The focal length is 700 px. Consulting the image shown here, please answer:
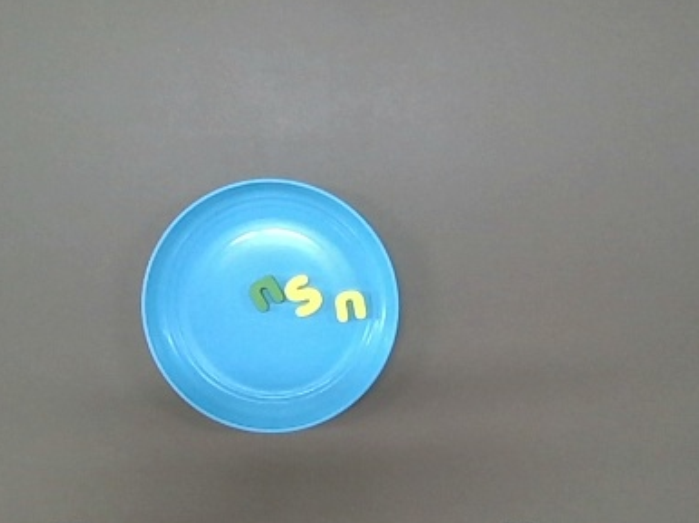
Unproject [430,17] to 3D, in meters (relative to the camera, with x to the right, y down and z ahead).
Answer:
(0.063, -0.192, 0.556)

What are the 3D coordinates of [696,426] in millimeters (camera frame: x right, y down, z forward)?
(290, 138, 584)

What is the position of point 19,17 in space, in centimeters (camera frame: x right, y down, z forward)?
(-25.7, -19.0, 54.3)

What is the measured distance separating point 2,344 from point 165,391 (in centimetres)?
13.6

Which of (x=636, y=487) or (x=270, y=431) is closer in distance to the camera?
(x=270, y=431)

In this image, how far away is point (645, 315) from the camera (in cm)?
57.7

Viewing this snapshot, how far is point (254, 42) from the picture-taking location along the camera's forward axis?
55.2cm

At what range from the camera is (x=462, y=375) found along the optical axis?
1.882 ft

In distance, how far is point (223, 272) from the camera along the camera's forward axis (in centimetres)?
55.4

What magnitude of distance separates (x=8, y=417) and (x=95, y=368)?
0.269ft

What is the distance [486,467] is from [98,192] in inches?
15.18

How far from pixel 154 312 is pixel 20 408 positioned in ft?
0.463

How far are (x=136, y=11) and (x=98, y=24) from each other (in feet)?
0.103

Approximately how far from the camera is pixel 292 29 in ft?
1.812

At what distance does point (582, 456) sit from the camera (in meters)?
0.581

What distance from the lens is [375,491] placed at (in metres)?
0.576

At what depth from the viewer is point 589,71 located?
0.563 m

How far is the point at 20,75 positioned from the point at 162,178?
0.135 meters

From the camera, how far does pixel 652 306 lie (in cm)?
57.6
